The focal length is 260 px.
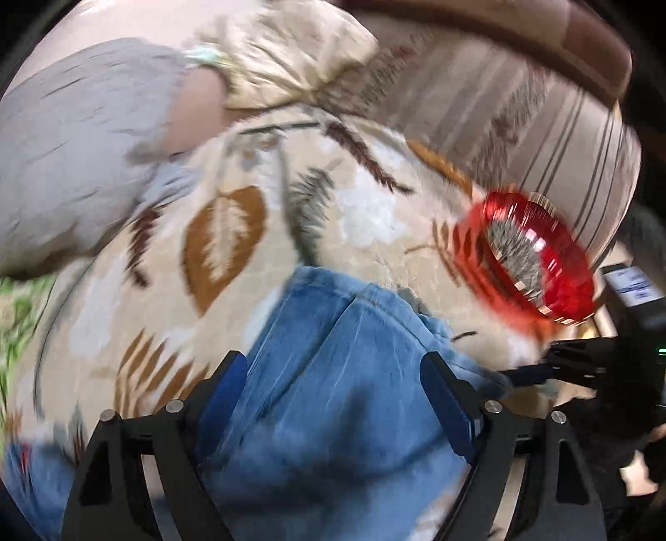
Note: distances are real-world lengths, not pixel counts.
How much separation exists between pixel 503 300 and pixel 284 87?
56.5cm

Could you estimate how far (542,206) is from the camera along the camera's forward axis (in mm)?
272

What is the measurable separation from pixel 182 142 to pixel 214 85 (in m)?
0.14

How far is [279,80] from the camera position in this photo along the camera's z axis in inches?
15.96

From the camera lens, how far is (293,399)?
6.47 inches

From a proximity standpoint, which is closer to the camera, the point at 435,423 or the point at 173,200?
the point at 435,423

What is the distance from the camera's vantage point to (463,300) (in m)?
0.23

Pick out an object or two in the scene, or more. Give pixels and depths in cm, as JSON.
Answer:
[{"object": "denim", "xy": [333, 395], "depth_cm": 16.5}]

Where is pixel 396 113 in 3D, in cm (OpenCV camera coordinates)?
(12.0, -32.0, 38.5)

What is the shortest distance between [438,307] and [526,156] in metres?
0.30

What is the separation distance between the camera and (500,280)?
23.9 centimetres

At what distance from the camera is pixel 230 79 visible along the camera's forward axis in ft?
1.18

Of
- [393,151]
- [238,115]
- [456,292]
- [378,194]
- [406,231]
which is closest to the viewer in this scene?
[456,292]

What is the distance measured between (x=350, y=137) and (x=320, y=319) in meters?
0.35

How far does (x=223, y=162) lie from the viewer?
34.5cm

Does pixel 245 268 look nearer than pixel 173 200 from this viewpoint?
Yes

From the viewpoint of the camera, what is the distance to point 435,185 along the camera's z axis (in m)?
0.31

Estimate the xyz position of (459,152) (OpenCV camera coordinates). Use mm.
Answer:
(210, -220, 341)
